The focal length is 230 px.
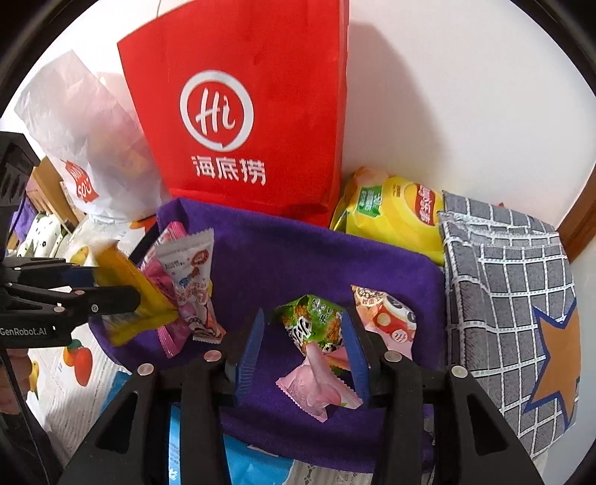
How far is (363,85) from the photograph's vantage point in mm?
206

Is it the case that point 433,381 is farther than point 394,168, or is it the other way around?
point 394,168

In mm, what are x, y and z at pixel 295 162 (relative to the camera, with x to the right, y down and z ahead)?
(-6, -81, 191)

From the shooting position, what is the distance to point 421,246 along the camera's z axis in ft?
0.76

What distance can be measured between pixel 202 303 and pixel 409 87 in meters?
0.30

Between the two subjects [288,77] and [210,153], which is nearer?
[288,77]

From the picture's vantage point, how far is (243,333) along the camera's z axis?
0.09 m

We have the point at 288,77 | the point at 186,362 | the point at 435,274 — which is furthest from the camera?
the point at 435,274

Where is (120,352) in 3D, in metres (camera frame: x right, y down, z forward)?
(-0.173, 0.094, 0.153)

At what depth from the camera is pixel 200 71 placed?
0.13 metres

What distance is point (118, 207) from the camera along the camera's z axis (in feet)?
0.86

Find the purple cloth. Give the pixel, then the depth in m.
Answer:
[298,254], 0.249 m

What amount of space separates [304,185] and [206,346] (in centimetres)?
17.9

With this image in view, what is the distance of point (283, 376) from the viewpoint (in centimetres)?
17.8

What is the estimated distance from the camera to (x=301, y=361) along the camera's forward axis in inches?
7.28

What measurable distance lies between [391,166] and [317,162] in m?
0.15

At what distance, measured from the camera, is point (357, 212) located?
243 millimetres

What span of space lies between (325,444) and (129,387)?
162 mm
